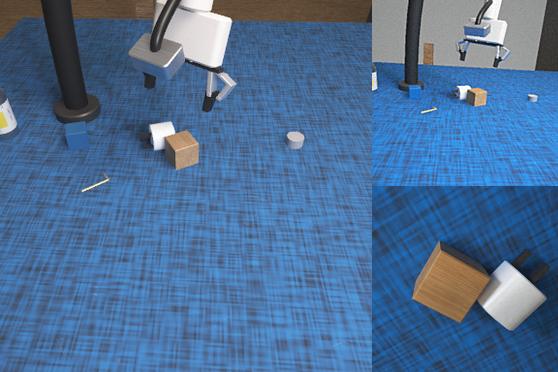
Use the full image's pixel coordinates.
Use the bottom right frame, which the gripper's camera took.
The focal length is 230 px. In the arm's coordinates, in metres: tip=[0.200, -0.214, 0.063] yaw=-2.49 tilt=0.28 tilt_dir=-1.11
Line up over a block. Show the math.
Block: pixel (450, 282)
Where the gripper would land: (454, 281)
Error right in the picture ≈ -0.003 m
Error up in the picture ≈ -0.001 m
Picture right, in the arm's axes = (cos(yaw), sin(yaw)) = (cos(-2.49), sin(-2.49)) = (-0.795, -0.606)
Picture up, in the arm's axes = (-sin(yaw), cos(yaw)) = (0.606, -0.795)
Move = error right × picture right + error up × picture up = -0.003 × (-0.795, -0.606) + (-0.001) × (0.606, -0.795) = (0.002, 0.003) m
New position = tip + move = (0.200, -0.214) + (0.002, 0.003) = (0.202, -0.211) m
Distance to move = √(0.002² + 0.003²) = 0.004 m
Lined up already (within 0.02 m)? 0.004 < 0.02, so yes
